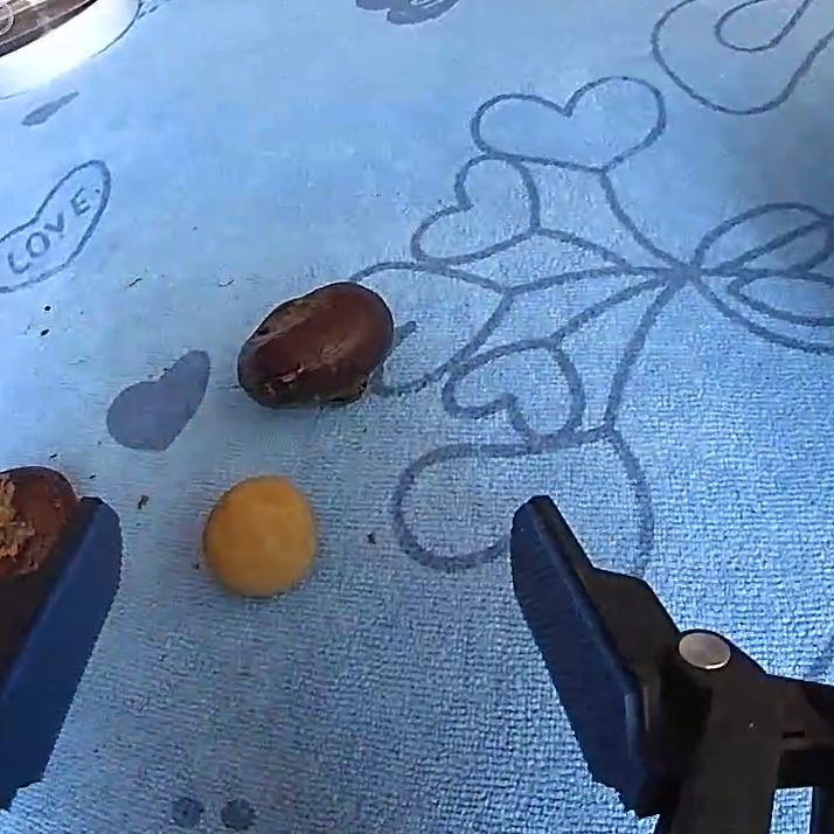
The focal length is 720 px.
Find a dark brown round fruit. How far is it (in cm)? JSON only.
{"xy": [320, 345], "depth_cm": 17.5}
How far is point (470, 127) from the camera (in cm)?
26.4
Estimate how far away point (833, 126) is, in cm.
21.2
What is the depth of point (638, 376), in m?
0.17
